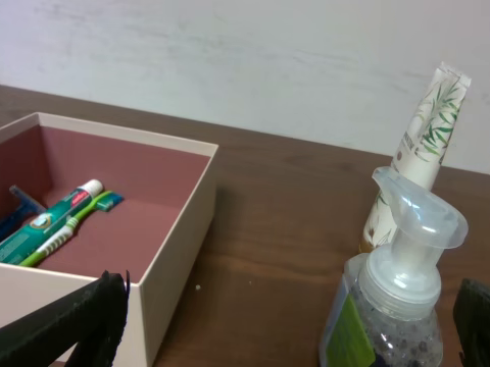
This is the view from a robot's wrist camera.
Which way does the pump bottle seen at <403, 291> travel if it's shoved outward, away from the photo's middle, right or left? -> right
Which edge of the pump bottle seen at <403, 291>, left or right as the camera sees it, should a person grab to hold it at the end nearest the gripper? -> left
